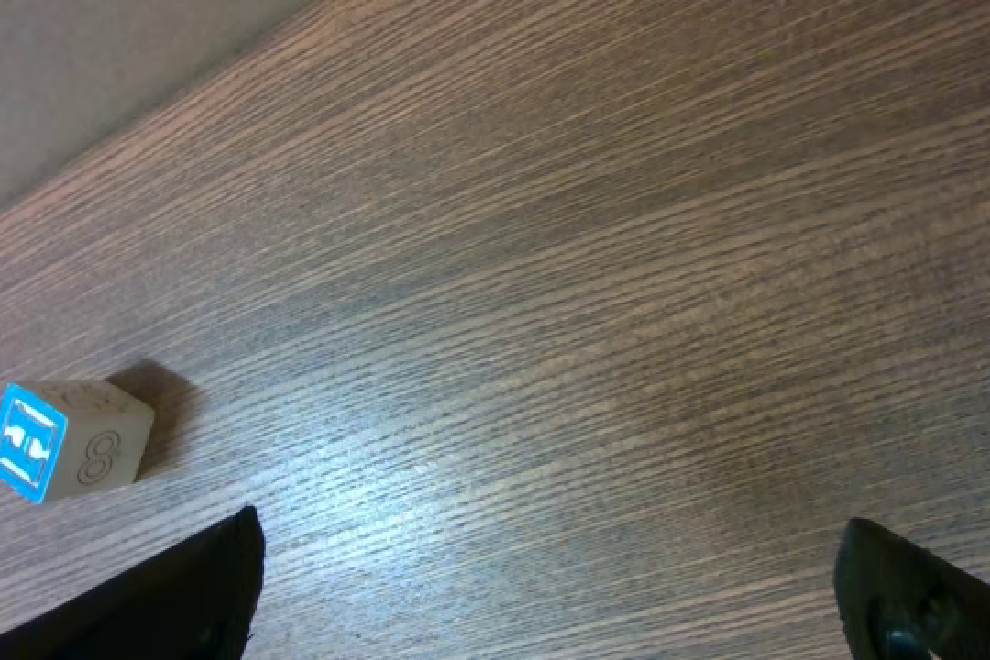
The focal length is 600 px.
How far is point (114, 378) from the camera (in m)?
0.209
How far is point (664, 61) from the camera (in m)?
0.164
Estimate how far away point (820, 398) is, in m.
0.148
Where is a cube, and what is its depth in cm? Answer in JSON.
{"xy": [68, 439], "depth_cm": 17.7}
